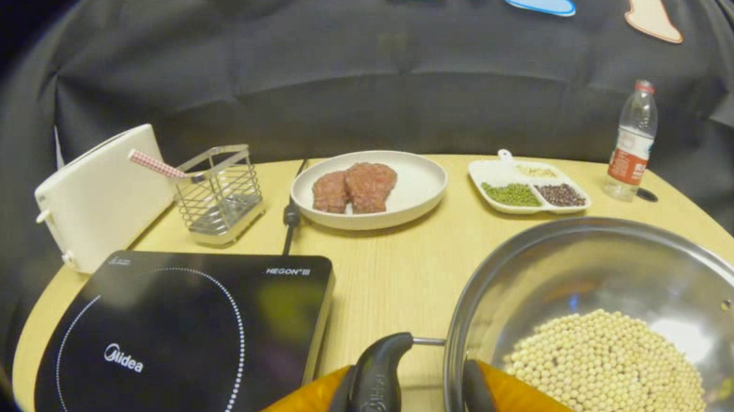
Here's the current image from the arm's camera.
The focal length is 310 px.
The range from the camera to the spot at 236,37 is 48 centimetres.
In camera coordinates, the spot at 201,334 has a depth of 17 centimetres.
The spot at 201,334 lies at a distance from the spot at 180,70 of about 63 centimetres.
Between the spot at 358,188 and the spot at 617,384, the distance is 40 centimetres.
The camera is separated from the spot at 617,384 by 13 centimetres.
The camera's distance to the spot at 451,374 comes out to 11 centimetres.
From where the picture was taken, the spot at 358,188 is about 42 centimetres away.
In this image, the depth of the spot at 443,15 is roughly 45 centimetres.
